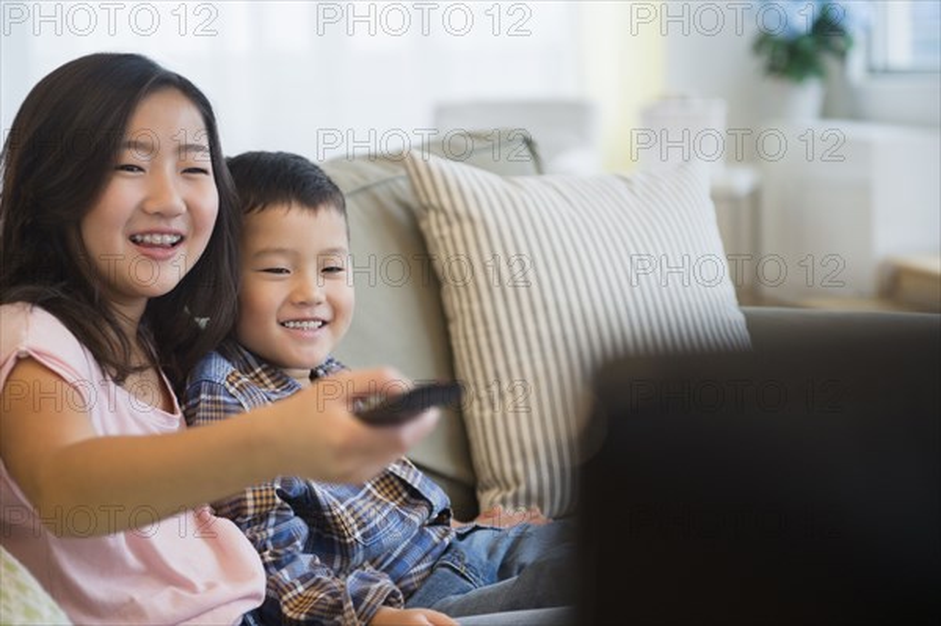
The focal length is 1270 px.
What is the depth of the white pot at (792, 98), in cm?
446.9
